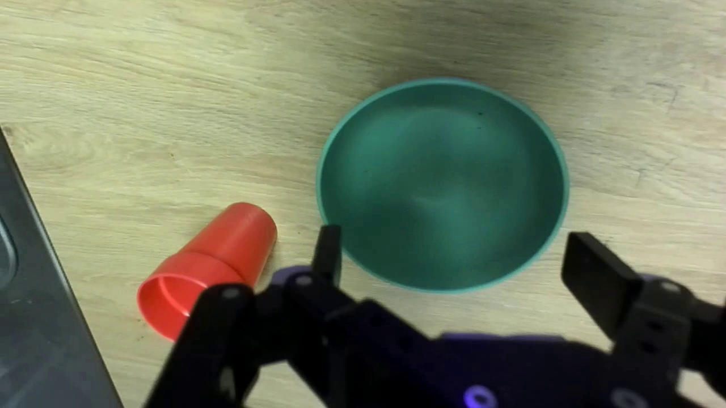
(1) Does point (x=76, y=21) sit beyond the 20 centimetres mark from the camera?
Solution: yes
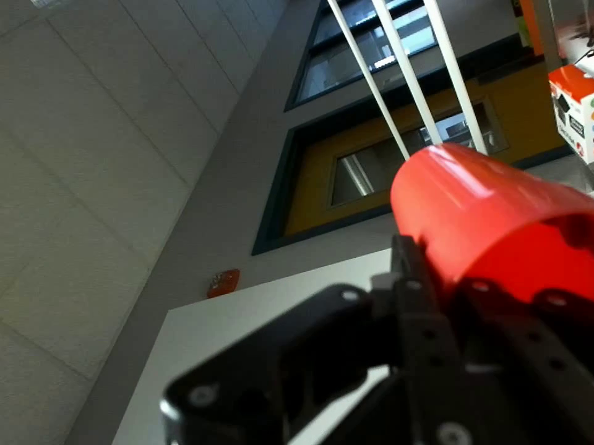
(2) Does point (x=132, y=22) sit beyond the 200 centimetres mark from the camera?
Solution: yes
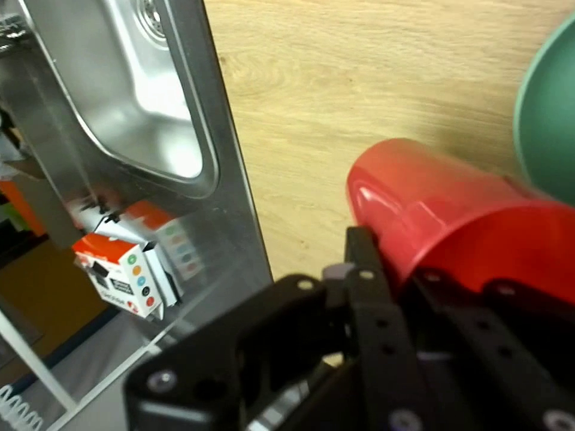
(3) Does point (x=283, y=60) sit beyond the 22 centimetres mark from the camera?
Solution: yes
